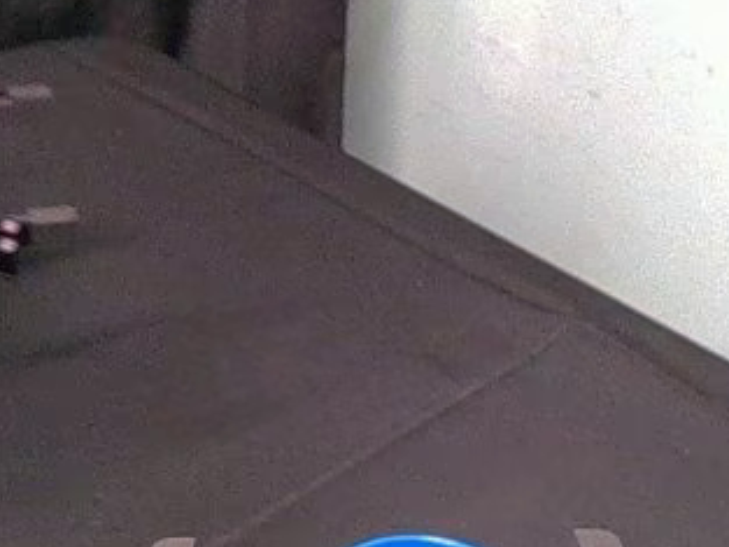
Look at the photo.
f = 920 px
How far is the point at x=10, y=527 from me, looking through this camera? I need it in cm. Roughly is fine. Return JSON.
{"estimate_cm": 36}
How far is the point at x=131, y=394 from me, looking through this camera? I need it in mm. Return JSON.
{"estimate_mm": 434}
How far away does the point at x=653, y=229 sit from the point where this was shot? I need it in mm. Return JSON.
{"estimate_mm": 807}
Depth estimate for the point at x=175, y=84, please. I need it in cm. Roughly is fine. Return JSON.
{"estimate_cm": 76}
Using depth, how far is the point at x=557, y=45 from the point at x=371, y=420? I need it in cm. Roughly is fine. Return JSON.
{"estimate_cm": 51}
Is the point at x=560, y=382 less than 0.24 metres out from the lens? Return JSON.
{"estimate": false}
